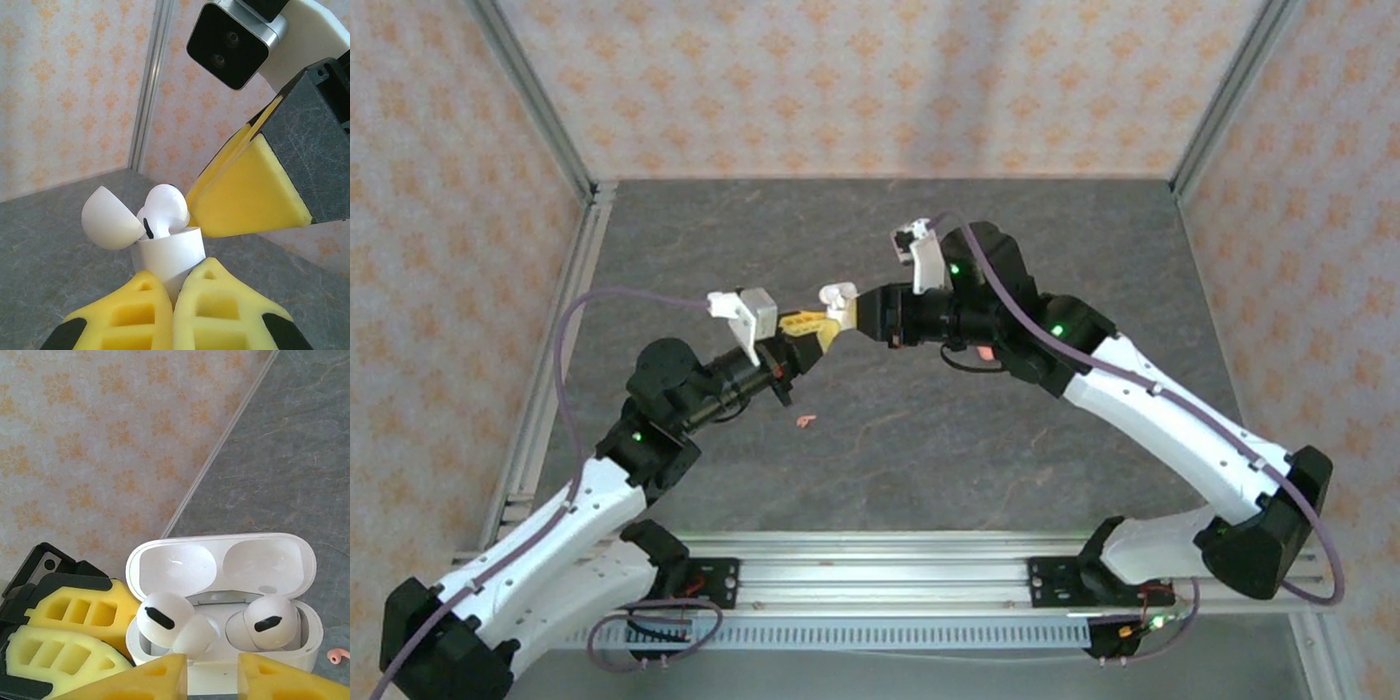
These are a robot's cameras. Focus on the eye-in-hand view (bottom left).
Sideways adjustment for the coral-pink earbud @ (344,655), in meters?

right by 0.148

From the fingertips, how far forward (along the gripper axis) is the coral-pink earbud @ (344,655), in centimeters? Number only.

21.0

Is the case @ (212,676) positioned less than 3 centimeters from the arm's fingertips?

Yes.

